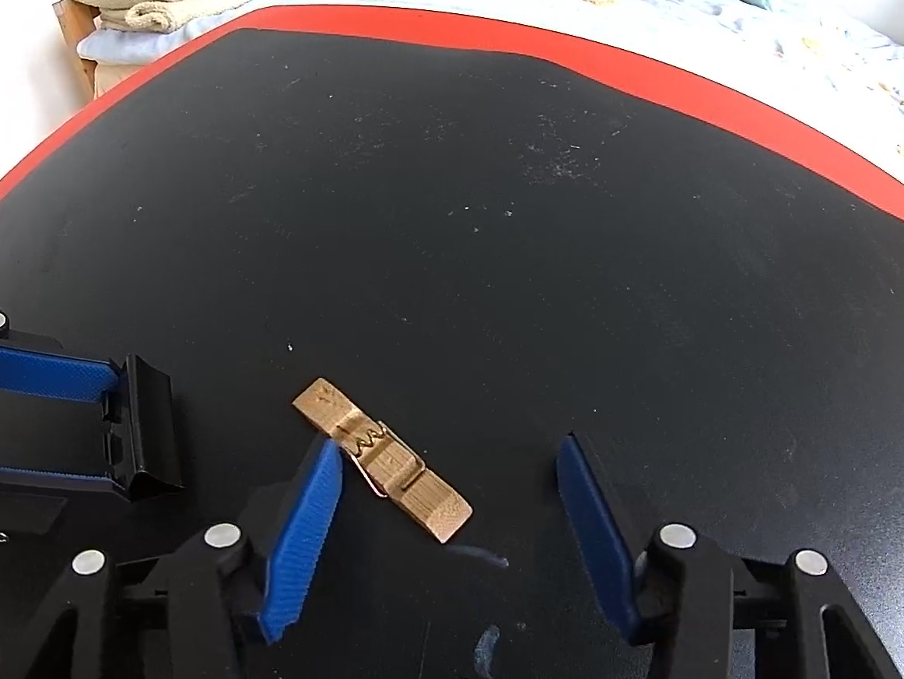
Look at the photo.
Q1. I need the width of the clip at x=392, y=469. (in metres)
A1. Close to 0.013m.

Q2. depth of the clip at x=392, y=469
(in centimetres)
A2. That's 11.6cm.

